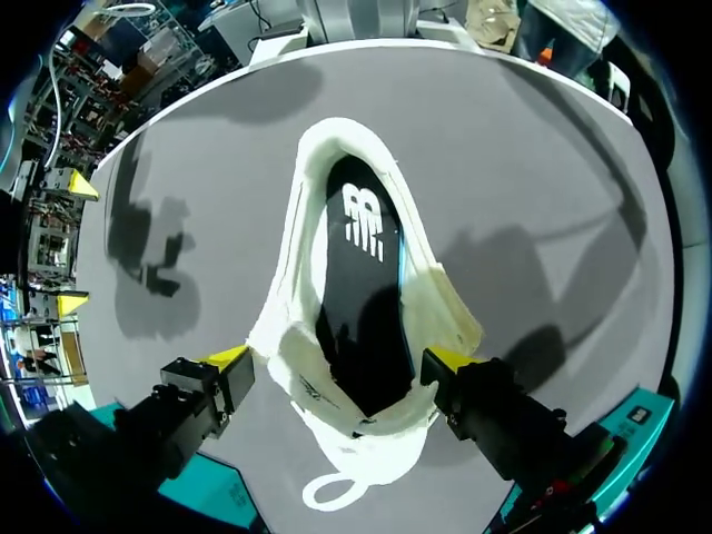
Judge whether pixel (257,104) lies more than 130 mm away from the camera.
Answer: Yes
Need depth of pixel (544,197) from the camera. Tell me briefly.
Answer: Maybe 191 mm.
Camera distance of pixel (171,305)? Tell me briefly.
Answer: Somewhere near 242 mm.
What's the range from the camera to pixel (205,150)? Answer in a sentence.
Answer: I'd say 258 mm.
